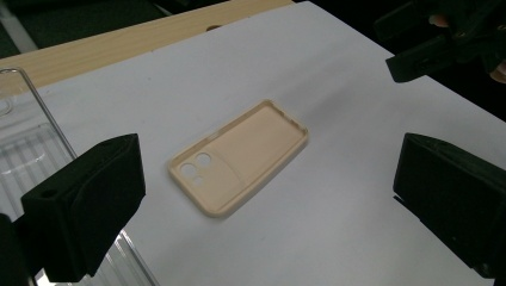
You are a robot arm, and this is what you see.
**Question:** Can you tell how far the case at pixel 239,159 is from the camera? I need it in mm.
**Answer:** ~300 mm.

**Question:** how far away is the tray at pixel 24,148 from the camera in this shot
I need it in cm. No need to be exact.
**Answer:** ~25 cm.

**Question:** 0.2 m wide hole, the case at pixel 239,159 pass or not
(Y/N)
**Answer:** Y.

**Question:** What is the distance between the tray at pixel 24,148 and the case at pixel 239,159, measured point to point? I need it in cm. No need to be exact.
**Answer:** ~22 cm.

